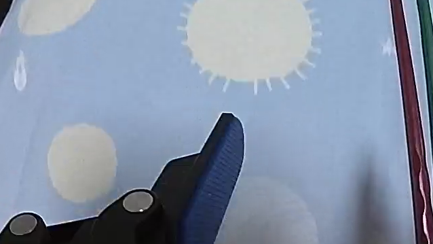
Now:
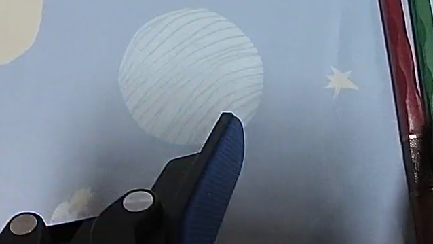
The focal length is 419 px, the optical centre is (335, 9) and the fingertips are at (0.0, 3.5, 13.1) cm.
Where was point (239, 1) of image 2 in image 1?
[296, 172]
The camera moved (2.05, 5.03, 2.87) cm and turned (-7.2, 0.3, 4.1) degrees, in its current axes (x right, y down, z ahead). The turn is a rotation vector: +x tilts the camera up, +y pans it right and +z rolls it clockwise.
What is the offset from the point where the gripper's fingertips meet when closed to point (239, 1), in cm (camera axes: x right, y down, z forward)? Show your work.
In image 1: (296, 172)
Lens distortion: too large to triangulate
Depth by eye ≈ 14.2 cm
Right of the camera = (x − centre x) × depth / focal length = (239 − 335) × 14.2 / 419 = -3.3 cm
Down from the camera = (y − centre y) × depth / focal length = (1 − 9) × 14.2 / 419 = -0.3 cm
Offset = (right, down, depth) − fingertips = (-3.3, -0.3, 14.2) − (0.0, 3.5, 13.1) = (-3.3, -3.8, 1.1) cm
Between the fingers? no
